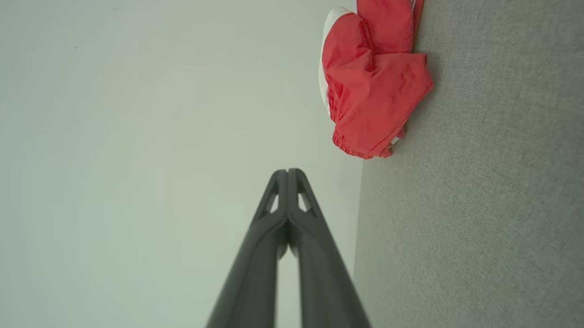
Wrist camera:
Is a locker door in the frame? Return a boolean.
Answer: false
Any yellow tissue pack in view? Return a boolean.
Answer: false
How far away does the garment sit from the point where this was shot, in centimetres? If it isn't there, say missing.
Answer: It's roughly 23.3 centimeters from the lens.
